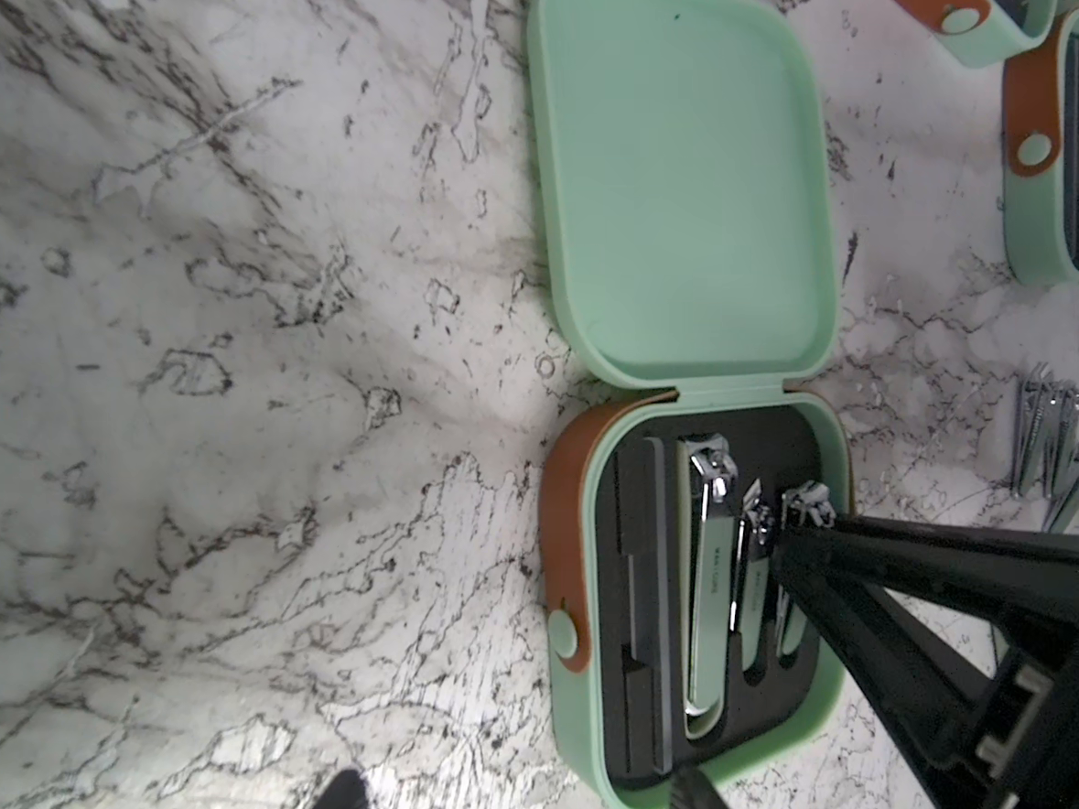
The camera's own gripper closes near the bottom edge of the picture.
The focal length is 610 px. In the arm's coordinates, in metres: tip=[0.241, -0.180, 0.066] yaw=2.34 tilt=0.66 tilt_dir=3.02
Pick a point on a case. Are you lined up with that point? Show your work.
Case: at (674, 90)
Spot straight below the gripper: (380, 669)
Gap right in the image: about 0.089 m
Gap up in the image: about 0.142 m
Image right, in the arm's axes = (cos(yaw), sin(yaw)) = (cos(2.34), sin(2.34)) = (-0.696, 0.718)
Image up, in the arm's axes = (-sin(yaw), cos(yaw)) = (-0.718, -0.696)
Move = gap right * image right + gap up * image up = 0.089 * (-0.696, 0.718) + 0.142 * (-0.718, -0.696) = (-0.164, -0.035) m
Goal = tip + move = (0.241, -0.180) + (-0.164, -0.035) = (0.077, -0.215) m
Length of the move = sqrt((-0.164)^2 + (-0.035)^2) = 0.168 m
Lined up (within 0.02 m)? 0.168 >= 0.02, so no
